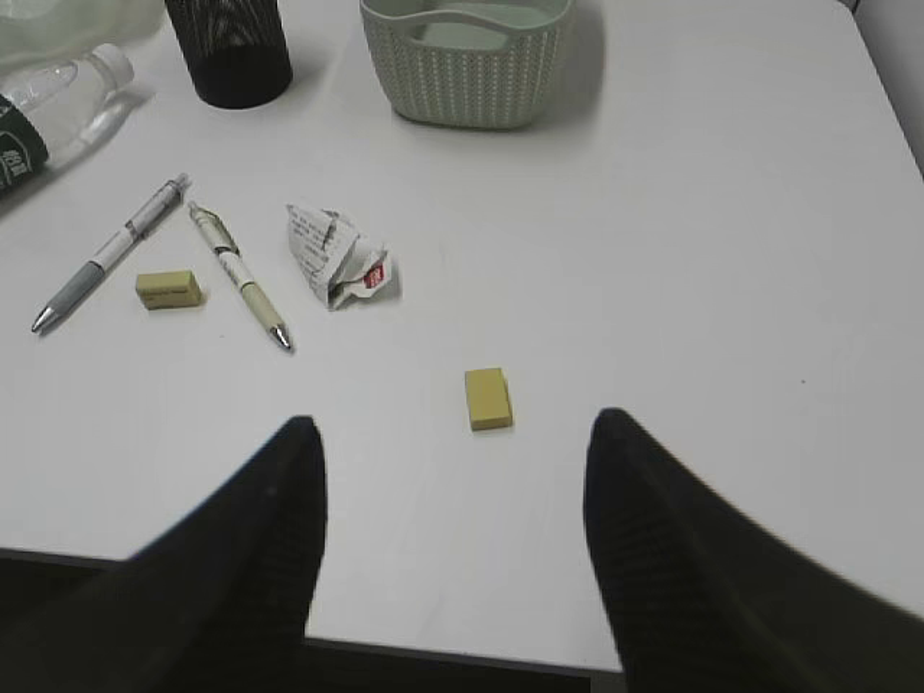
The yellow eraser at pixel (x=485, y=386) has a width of 0.021m.
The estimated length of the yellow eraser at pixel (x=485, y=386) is 0.032m.
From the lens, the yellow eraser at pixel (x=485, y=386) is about 0.381m away.
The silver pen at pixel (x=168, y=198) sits 0.482m from the camera.
